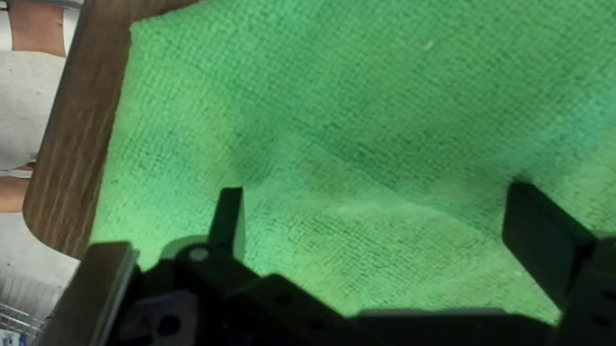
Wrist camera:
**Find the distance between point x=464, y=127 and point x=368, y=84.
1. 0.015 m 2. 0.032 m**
2

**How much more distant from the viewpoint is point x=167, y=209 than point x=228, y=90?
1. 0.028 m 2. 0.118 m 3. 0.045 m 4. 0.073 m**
1

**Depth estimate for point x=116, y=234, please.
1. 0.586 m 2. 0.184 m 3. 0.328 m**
2

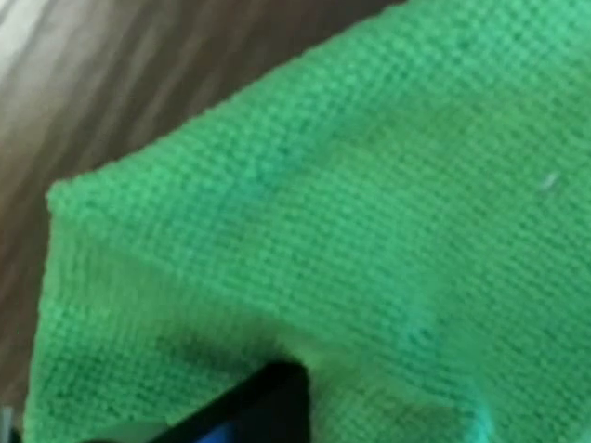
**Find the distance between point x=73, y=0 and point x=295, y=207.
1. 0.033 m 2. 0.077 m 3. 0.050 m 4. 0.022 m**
3

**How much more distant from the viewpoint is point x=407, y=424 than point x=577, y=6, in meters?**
0.020 m

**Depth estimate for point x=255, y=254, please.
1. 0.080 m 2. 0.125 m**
2

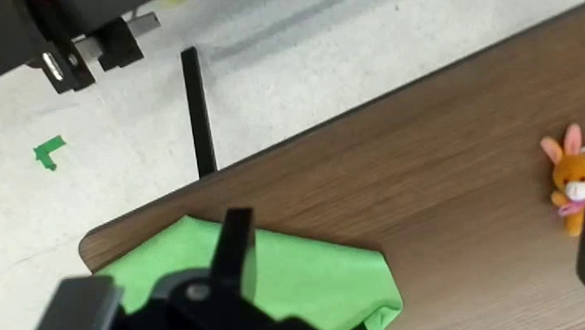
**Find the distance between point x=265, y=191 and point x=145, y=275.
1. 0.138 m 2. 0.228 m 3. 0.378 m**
1

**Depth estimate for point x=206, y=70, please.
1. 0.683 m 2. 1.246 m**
2

